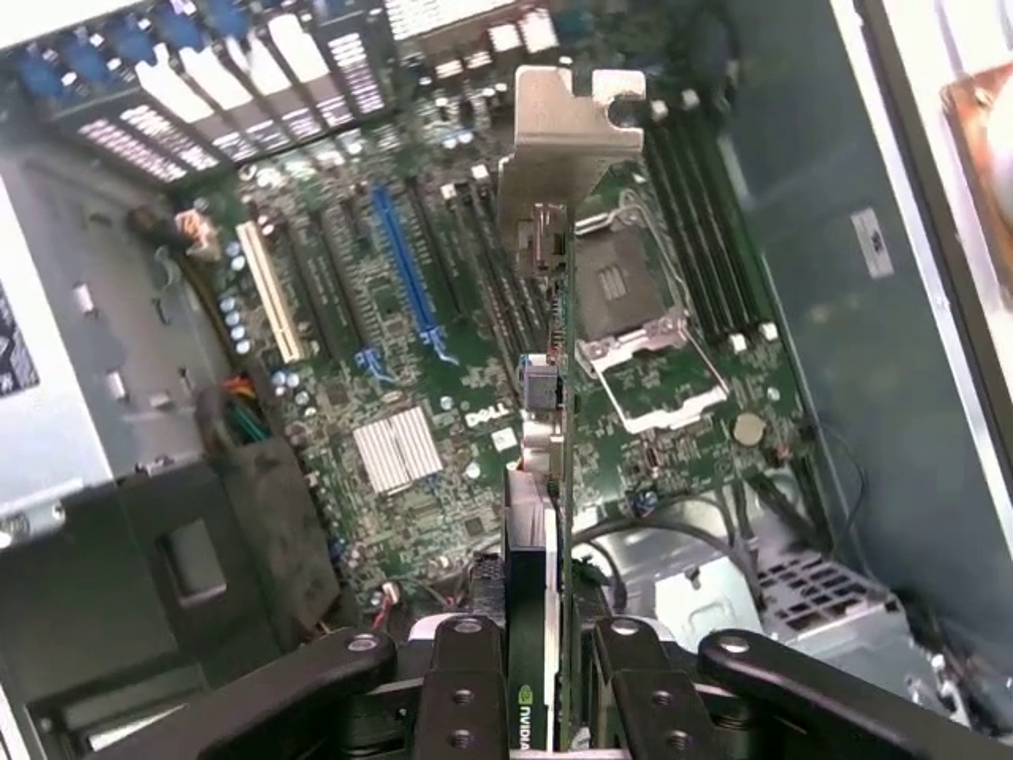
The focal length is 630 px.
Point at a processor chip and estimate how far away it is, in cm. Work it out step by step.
Position in the image: (618, 293)
Endpoints: (602, 234), (625, 331)
Size in pixels = √((625 − 602)² + (331 − 234)²) = 100 px
Real size ≈ 6.2 cm
Distance = focal length × real size ÷ size in pixels = 630 × 6.2 ÷ 100 = 39.1 cm
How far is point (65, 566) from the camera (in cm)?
23.7
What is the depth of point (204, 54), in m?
0.269
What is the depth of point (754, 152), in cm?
35.7
